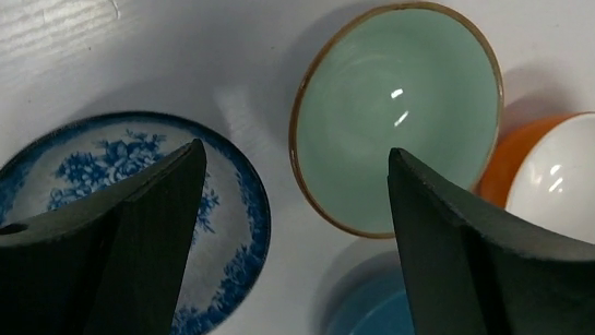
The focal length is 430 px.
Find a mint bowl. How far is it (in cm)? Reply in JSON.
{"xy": [396, 115], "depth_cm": 25.9}
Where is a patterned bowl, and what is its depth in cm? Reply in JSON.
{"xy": [109, 164], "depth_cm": 19.8}
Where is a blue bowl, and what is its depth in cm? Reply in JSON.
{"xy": [375, 333], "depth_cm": 25.7}
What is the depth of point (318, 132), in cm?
23.3
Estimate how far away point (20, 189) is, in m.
0.18
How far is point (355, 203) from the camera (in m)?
0.23
